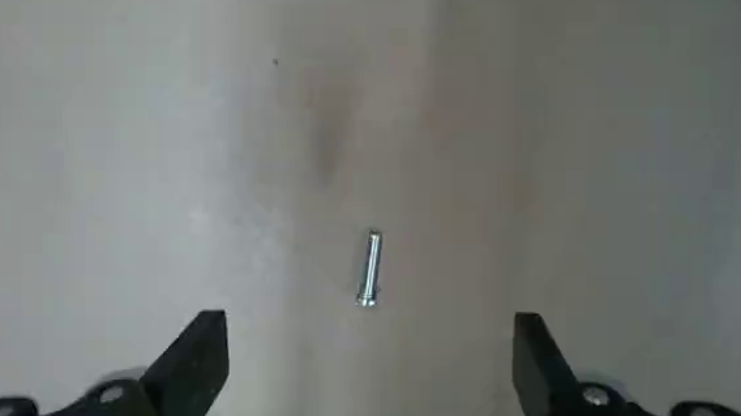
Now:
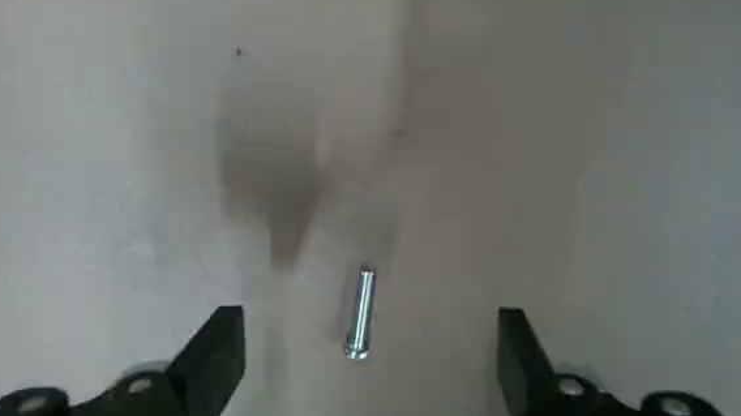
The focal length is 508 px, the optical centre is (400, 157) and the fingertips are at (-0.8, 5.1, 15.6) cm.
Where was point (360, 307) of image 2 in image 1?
[370, 262]
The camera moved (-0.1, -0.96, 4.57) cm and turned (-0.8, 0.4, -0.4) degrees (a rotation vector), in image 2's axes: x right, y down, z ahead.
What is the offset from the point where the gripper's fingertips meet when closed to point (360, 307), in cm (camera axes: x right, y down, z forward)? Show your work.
Match in image 1: (370, 262)
Lens distortion: small
Without the rotation = (370, 262) rotated by (0.8, -0.4, 0.4) degrees = (366, 254)
Parallax in y = 254 - 307 = -53 px
Pixels from centre = 254 - 157 = 97 px
Depth = (focal length * move down - pixels from centre * move ahead) / parallax = (508 * (-0.96) - 97 * 4.57) / (-53) = (-487.68 - 443.29) / (-53) = -930.97 / (-53) = 17.6 cm
Right of the camera = (x - centre x) * depth / focal length = (360 - 400) * 17.6 / 508 = -1.4 cm
Down from the camera = (y - centre y) * depth / focal length = (307 - 157) * 17.6 / 508 = 5.2 cm
Offset = (right, down, depth) - fingertips = (-1.4, 5.2, 17.6) - (-0.8, 5.1, 15.6) = (-0.6, 0.1, 2.0) cm
Would the fingertips close on that exact spot? no
